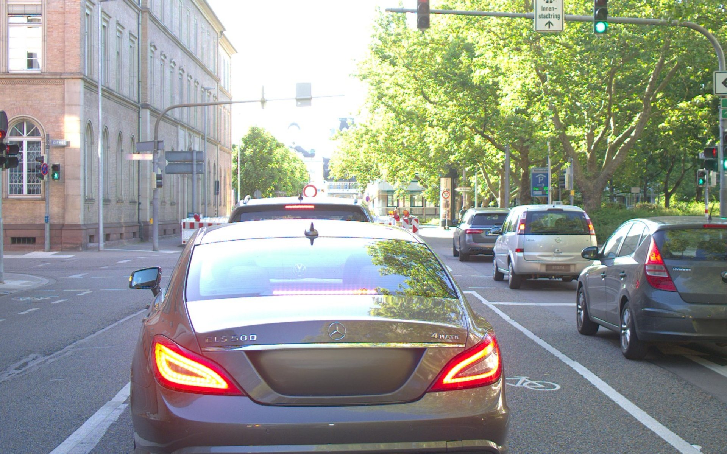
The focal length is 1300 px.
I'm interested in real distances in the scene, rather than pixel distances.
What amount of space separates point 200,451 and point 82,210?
39695 millimetres

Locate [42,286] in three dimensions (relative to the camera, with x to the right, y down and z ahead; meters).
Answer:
(-6.38, 1.28, 25.95)

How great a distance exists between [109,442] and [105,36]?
39947 mm

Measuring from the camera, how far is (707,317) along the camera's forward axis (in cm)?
1231

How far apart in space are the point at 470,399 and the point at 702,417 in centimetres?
438

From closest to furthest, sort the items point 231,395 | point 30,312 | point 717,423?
point 231,395, point 717,423, point 30,312

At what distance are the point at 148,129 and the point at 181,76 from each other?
844 centimetres

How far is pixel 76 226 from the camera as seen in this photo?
44169 millimetres

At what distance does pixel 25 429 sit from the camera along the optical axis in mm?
9081

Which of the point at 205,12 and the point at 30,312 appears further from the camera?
the point at 205,12

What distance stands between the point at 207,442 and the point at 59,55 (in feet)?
133

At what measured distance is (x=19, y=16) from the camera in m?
44.4

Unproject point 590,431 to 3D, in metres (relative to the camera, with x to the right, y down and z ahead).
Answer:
(1.58, 1.43, 8.89)

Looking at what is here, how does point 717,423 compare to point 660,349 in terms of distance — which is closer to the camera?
point 717,423

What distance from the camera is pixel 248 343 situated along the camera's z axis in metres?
5.71

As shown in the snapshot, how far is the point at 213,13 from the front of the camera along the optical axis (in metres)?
77.1

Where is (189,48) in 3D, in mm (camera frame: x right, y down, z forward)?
(-8815, -8887, 66784)

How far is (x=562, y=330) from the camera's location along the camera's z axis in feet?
54.0

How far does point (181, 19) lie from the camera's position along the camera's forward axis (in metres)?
64.1

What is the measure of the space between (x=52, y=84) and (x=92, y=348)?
31.5 m

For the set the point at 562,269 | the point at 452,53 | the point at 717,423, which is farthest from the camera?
the point at 452,53

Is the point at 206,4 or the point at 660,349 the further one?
the point at 206,4

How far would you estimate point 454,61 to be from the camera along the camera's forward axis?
231ft
